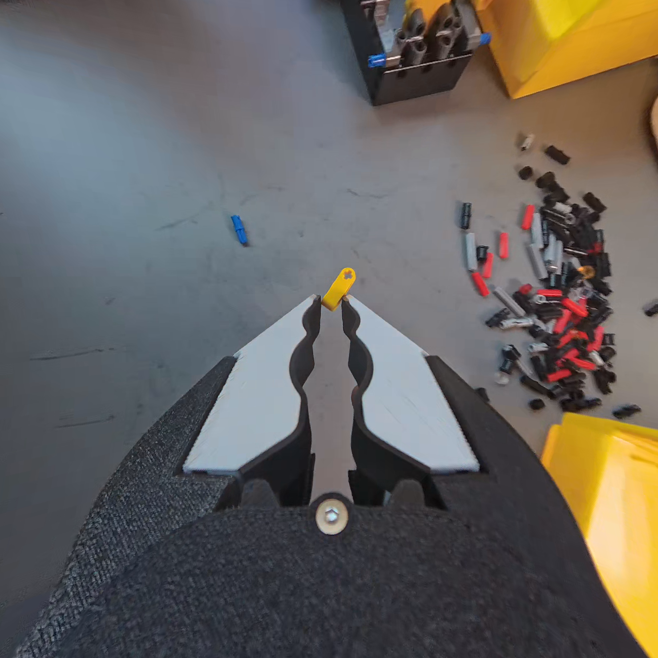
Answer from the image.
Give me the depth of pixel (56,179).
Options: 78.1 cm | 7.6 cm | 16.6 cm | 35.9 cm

16.6 cm

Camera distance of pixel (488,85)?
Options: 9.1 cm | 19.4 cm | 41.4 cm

19.4 cm

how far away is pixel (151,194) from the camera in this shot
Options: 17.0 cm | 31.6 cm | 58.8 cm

17.0 cm

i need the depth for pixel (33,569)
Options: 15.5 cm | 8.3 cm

15.5 cm

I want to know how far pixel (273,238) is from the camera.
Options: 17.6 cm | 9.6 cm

17.6 cm

